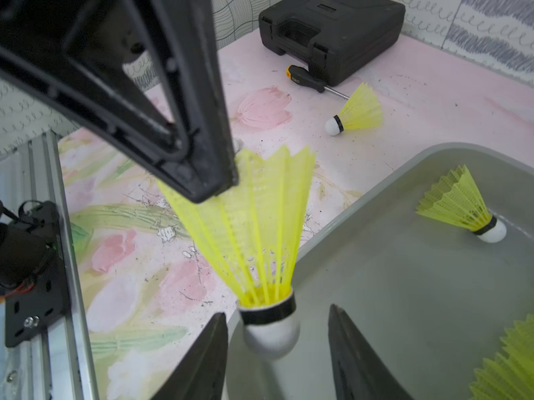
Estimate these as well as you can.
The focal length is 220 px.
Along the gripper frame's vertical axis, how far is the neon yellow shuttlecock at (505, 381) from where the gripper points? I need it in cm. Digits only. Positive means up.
-13
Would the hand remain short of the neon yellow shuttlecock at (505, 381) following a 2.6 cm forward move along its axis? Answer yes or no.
Yes
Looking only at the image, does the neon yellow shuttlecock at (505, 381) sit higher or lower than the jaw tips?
Lower
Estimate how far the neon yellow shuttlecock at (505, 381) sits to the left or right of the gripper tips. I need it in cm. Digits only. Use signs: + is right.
19
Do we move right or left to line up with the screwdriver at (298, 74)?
right
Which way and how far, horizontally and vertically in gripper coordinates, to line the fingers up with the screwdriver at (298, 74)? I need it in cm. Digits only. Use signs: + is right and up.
4, 9
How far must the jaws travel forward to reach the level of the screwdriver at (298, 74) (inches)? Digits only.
16
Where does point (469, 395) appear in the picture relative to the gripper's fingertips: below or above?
Below
